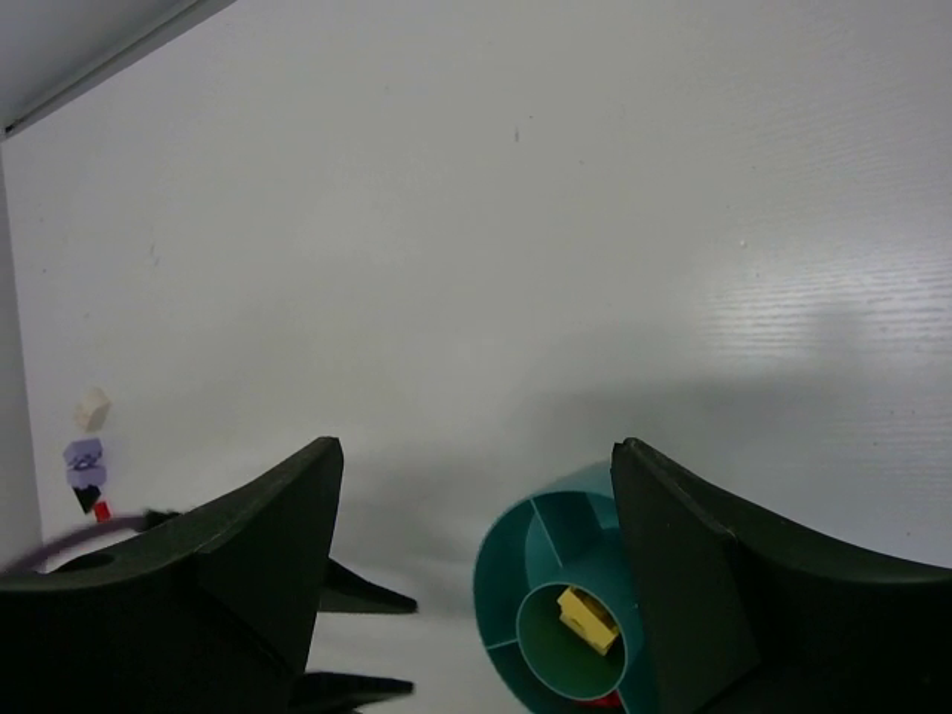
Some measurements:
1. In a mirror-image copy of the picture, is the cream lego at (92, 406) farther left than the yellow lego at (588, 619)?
no
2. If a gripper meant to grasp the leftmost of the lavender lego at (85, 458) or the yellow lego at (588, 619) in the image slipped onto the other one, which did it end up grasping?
the yellow lego
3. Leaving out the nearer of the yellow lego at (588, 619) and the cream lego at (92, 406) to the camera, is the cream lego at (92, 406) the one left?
yes
